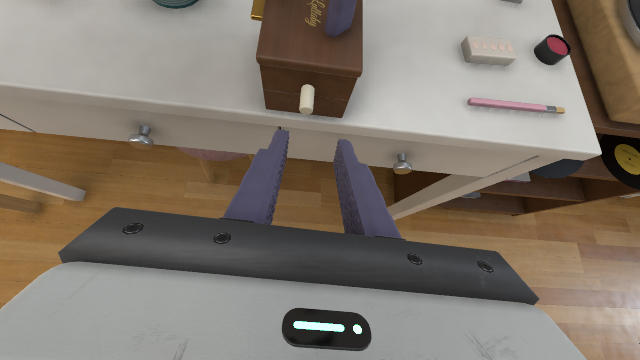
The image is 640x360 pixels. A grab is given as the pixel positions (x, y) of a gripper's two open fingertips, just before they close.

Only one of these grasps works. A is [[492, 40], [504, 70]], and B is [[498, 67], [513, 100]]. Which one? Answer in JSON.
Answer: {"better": "A", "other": "misses"}

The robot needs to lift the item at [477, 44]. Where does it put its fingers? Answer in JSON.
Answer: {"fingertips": [[459, 57], [516, 61]]}

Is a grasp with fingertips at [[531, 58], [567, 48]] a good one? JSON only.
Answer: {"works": true}

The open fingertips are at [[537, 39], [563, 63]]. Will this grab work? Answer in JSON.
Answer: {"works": true}

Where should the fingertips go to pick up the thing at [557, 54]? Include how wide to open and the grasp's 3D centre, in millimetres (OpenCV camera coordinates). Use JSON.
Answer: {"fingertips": [[533, 38], [565, 67]], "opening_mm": 62, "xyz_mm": [342, -190, 366]}

